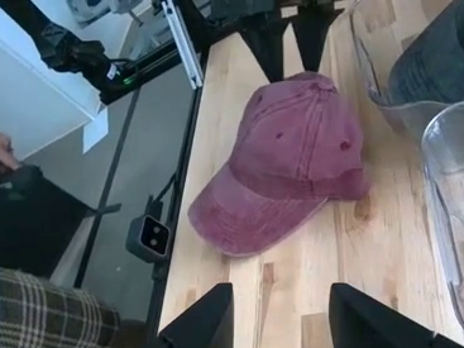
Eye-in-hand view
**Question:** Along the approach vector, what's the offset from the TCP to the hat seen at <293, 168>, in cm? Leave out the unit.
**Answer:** 30

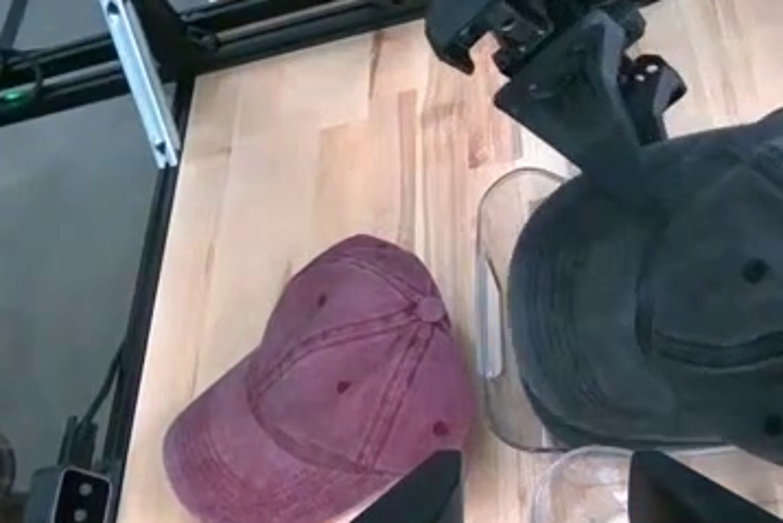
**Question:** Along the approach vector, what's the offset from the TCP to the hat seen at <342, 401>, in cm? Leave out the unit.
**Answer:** 29

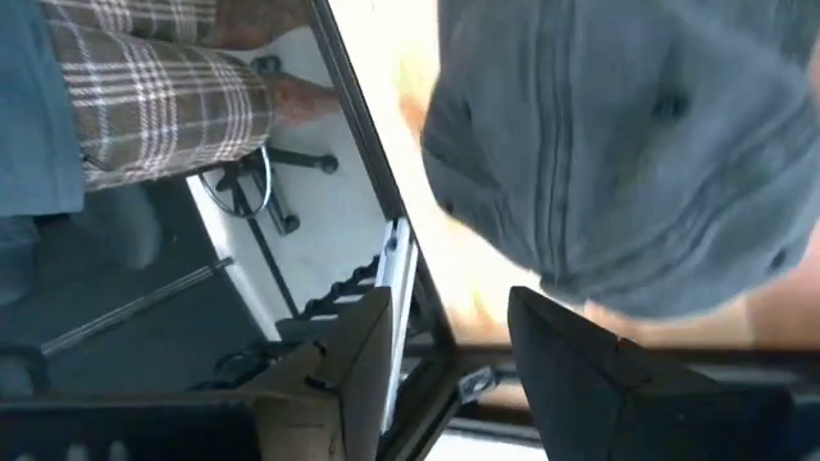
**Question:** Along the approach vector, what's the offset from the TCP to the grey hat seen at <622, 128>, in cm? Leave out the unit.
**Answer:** 3

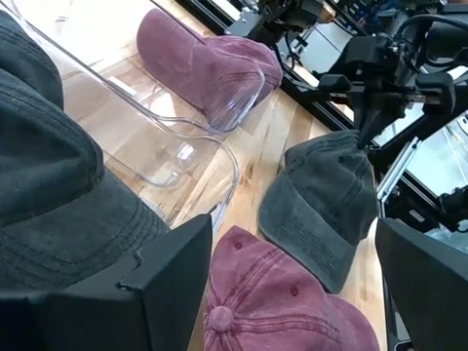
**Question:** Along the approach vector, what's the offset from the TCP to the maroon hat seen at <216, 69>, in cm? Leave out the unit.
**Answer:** 35

